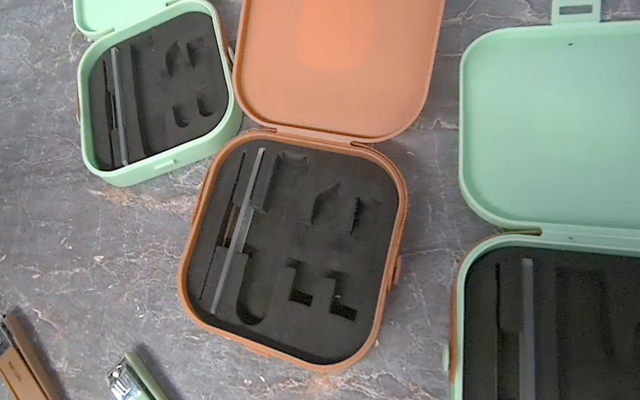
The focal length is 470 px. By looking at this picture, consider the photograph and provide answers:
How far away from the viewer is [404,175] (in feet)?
0.88

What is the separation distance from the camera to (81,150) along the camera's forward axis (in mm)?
306

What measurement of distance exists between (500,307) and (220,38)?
0.680ft

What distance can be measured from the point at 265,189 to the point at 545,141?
13.6cm

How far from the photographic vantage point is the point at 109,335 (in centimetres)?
26.1

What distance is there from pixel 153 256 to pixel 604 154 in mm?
234

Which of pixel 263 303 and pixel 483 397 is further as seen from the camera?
pixel 263 303

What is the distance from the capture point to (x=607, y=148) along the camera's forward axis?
0.24 metres

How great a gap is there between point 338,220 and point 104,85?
186 mm

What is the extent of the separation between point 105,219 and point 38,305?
0.219 feet

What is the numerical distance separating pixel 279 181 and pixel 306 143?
24 millimetres

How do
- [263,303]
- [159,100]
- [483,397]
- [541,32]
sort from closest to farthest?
[483,397] → [263,303] → [541,32] → [159,100]

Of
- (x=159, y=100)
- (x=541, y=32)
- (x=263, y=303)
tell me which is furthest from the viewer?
(x=159, y=100)

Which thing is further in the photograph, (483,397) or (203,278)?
(203,278)

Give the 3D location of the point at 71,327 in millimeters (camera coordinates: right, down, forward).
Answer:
(-153, 73, 266)

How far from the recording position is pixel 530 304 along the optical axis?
22.2 centimetres

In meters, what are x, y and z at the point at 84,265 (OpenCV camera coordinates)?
(-0.152, 0.039, 0.278)

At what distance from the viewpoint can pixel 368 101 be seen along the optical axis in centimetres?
25.6

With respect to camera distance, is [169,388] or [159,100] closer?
[169,388]

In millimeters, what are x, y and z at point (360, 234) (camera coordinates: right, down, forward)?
(17, 16, 248)

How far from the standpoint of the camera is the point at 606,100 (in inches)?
9.83

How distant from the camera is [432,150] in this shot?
269mm

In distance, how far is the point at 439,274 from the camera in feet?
0.81
